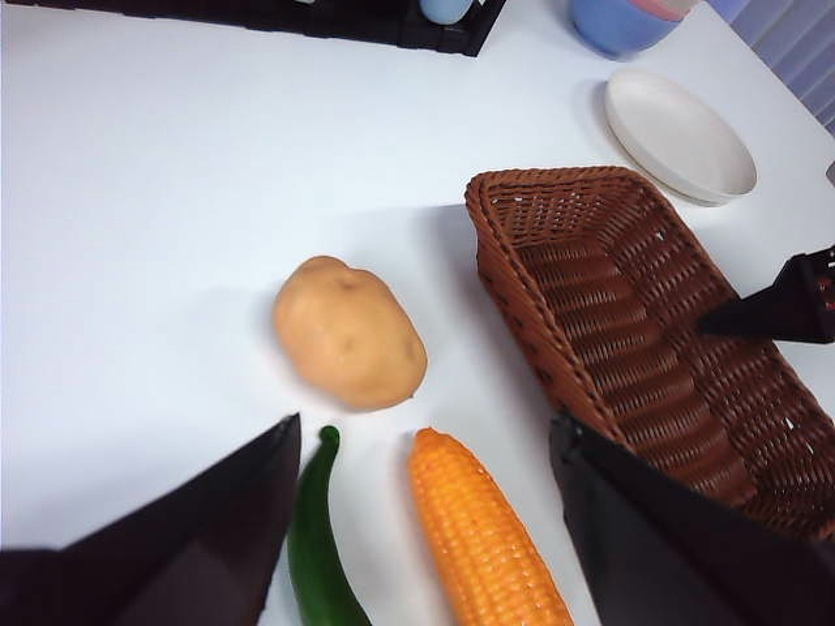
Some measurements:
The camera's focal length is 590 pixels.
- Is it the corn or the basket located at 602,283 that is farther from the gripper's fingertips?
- The basket.
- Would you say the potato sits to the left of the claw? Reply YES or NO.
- YES.
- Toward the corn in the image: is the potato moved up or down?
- Down.
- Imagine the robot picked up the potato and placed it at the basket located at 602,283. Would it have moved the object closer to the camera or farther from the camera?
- Farther.
